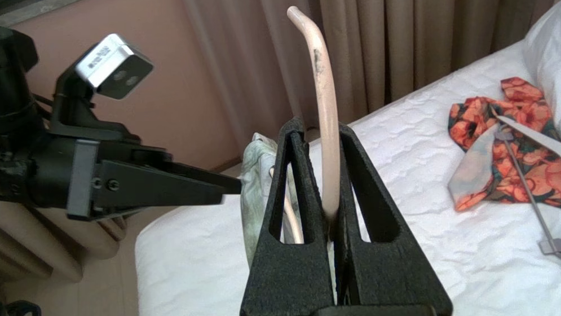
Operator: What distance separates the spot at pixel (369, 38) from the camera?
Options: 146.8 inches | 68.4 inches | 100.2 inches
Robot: 68.4 inches
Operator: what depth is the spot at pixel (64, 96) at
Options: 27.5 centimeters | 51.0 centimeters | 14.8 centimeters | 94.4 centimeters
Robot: 27.5 centimeters
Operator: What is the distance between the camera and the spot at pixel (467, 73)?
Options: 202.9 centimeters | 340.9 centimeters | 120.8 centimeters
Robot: 120.8 centimeters
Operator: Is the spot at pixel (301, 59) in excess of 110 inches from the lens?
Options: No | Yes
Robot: No
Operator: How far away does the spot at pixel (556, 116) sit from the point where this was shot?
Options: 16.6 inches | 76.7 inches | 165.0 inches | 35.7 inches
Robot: 35.7 inches
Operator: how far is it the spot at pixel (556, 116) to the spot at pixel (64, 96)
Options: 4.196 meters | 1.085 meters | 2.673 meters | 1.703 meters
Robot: 1.085 meters
